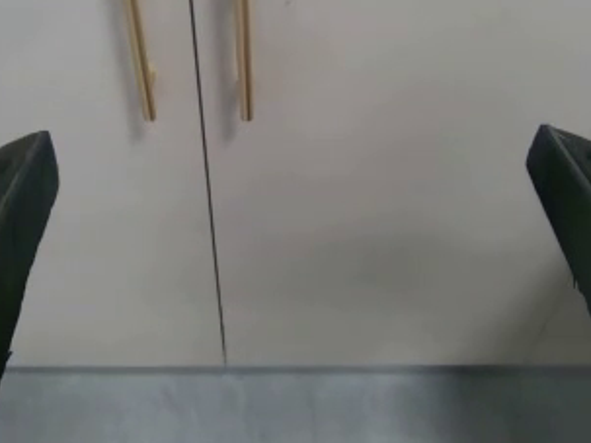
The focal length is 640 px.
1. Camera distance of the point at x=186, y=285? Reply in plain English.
The depth of the point at x=186, y=285 is 67 centimeters.
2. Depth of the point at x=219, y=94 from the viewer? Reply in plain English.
From the viewpoint of this photo, the point at x=219, y=94 is 49 centimeters away.
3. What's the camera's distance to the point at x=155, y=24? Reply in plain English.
The point at x=155, y=24 has a depth from the camera of 44 centimeters.
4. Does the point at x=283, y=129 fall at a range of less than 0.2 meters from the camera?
No
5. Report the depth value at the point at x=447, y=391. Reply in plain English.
Measured from the camera, the point at x=447, y=391 is 91 centimeters away.
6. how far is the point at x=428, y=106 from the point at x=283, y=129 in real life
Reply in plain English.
Going straight from the point at x=283, y=129 to the point at x=428, y=106 covers 12 centimeters.
